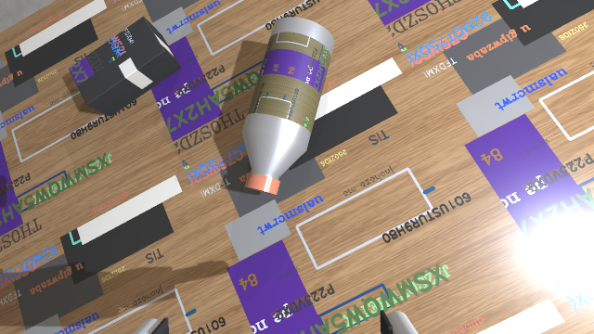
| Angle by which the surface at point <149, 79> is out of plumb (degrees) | 0 |
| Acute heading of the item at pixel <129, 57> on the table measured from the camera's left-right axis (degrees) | 33 |
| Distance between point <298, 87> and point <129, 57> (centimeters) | 19.1 |
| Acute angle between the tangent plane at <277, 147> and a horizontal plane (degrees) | 39 |
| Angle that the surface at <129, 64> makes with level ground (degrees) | 0 |
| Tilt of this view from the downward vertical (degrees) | 14 |
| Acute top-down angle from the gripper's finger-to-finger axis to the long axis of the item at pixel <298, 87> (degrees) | 73 |
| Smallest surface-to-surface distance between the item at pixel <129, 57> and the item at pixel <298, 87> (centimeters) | 10.6 |
